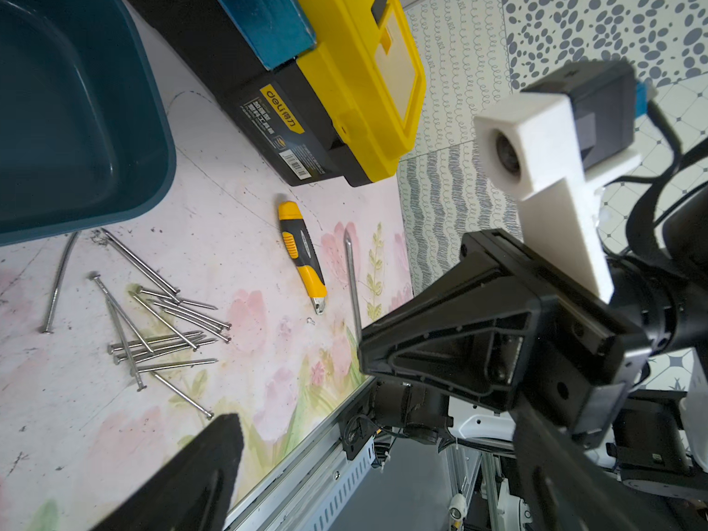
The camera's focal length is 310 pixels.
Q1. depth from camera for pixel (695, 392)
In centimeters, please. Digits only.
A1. 23.1

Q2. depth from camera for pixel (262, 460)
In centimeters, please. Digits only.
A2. 36.6

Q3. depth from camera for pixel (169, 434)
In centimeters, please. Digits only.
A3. 29.0

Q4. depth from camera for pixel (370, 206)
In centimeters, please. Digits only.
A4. 60.4

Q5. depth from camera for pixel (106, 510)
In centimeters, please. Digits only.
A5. 25.2

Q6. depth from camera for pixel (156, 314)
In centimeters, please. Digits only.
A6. 28.5

